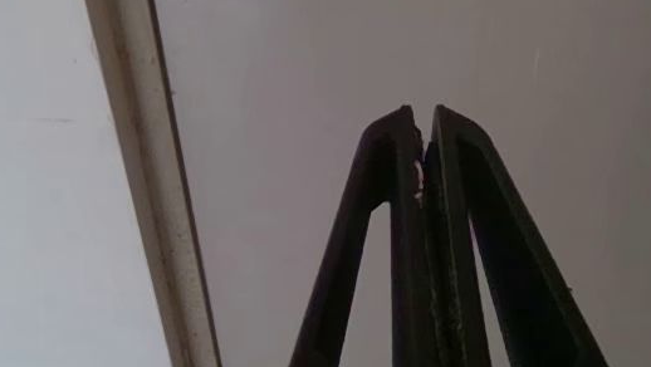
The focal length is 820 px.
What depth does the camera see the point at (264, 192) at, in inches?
26.1
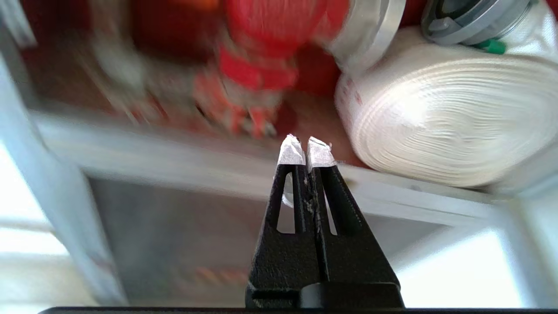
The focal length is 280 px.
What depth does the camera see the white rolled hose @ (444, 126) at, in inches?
13.6
